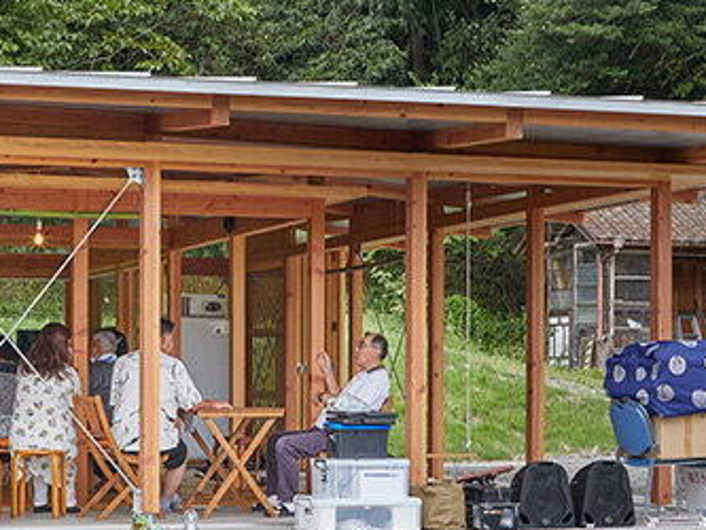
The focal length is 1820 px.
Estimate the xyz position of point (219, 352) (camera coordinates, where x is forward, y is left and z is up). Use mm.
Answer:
(14145, 1037, -683)

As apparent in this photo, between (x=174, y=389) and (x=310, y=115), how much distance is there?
1.74 meters

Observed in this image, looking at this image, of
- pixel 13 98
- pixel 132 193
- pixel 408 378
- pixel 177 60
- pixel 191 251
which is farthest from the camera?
pixel 177 60

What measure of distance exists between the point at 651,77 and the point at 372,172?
49.6ft

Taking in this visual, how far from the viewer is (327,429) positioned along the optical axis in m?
10.3

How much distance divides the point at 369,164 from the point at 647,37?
1395 cm

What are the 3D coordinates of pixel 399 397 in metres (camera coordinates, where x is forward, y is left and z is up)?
(21.55, -0.54, -1.55)

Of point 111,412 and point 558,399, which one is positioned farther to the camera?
point 558,399

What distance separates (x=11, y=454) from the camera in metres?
10.6

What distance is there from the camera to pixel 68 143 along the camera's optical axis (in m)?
9.82

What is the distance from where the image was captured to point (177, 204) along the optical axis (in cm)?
1248

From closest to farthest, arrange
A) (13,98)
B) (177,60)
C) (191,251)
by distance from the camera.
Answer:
(13,98), (191,251), (177,60)

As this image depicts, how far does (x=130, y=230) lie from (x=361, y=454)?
4.16m

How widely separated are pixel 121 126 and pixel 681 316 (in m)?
16.3

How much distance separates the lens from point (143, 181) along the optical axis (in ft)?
33.3

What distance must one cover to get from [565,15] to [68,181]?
13291 millimetres

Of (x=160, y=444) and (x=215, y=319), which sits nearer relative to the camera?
(x=160, y=444)

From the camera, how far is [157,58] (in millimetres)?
20926

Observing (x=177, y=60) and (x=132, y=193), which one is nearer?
(x=132, y=193)

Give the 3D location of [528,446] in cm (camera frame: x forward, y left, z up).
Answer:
(1290, -121, -125)

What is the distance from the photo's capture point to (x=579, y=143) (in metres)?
11.7

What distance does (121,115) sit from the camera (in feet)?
34.0

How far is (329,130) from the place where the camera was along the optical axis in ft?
36.2
